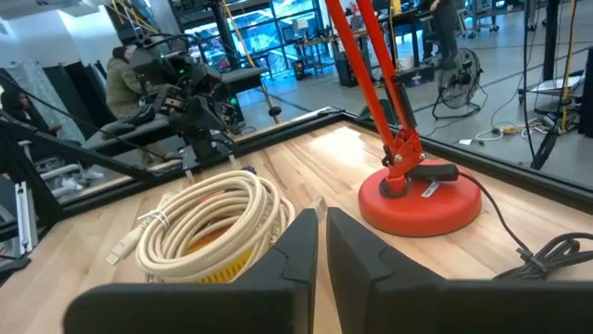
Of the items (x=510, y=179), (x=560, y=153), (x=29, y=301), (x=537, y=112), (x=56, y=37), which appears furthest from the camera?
(x=56, y=37)

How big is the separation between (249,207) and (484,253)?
23.2 cm

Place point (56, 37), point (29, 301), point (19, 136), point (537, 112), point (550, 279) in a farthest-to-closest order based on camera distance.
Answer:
point (56, 37) > point (537, 112) > point (19, 136) > point (29, 301) > point (550, 279)

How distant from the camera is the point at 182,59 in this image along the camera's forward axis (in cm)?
61.9

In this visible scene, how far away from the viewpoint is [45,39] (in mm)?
4615

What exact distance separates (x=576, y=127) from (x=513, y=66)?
1.839 meters

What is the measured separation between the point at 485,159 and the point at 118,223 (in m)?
0.639

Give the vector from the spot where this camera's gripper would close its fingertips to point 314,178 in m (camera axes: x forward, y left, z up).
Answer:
(0.426, -0.026, 0.002)

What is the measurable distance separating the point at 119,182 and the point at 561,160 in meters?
2.340

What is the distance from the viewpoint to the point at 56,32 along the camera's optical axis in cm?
469.2

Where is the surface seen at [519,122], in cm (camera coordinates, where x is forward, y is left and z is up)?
(241.8, -183.1, 38.6)

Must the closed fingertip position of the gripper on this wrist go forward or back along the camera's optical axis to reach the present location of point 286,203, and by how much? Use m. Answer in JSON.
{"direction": "forward", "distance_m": 0.175}

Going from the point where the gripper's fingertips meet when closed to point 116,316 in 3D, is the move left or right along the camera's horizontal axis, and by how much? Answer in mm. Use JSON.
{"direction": "left", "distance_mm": 32}

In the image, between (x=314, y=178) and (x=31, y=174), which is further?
(x=31, y=174)

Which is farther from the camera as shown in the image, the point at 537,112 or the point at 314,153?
the point at 537,112

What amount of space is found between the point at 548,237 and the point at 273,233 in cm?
26.7

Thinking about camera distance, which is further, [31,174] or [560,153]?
[560,153]

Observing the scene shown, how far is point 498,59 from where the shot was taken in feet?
12.840

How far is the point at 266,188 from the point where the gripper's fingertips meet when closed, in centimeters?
19.9

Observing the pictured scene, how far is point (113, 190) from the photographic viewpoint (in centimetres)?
70.4

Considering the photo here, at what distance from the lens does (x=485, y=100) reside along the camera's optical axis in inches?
119.17

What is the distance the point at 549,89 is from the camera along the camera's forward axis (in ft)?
7.996

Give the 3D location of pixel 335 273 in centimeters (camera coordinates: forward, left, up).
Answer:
(9.2, -1.3, -3.2)

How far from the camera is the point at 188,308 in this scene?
3.5 cm

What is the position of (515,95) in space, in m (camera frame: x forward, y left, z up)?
(2.933, -2.185, 0.733)

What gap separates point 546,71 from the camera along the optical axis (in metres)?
2.639

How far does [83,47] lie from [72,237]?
5793 millimetres
